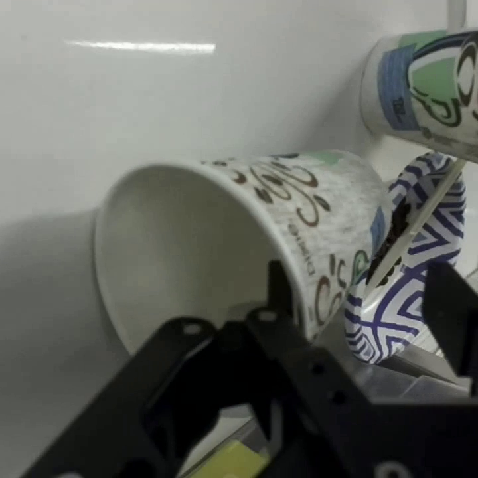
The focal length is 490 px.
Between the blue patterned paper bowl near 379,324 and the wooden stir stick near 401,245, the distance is 2.6 inches.
